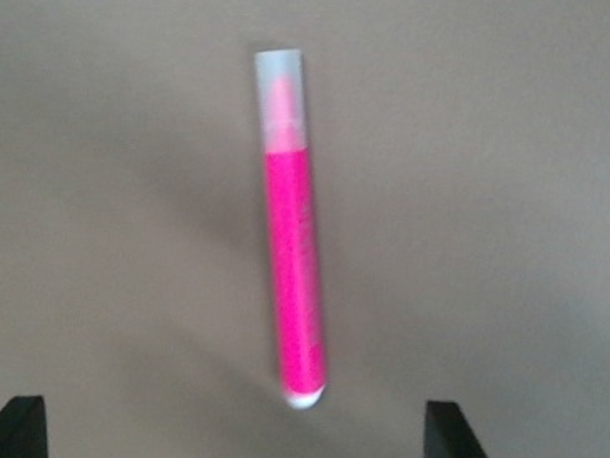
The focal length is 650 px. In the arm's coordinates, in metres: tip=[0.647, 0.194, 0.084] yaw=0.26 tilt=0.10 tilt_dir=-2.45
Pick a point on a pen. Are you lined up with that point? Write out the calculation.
Pen: at (294, 246)
Going straight down, the gripper lands at: (273, 309)
Gap right in the image ≈ 0.009 m
Gap up in the image ≈ 0.026 m
Image right, in the arm's axes = (cos(yaw), sin(yaw)) = (cos(0.26), sin(0.26)) = (0.966, 0.257)
Image up, in the arm's axes = (-sin(yaw), cos(yaw)) = (-0.257, 0.966)
Move = gap right · image right + gap up · image up = 0.009 · (0.966, 0.257) + 0.026 · (-0.257, 0.966) = (0.002, 0.027) m
Goal = tip + move = (0.647, 0.194) + (0.002, 0.027) = (0.649, 0.221) m
Length of the move = √(0.002² + 0.027²) = 0.027 m
Lined up (within 0.02 m)? 0.027 ≥ 0.02, so no
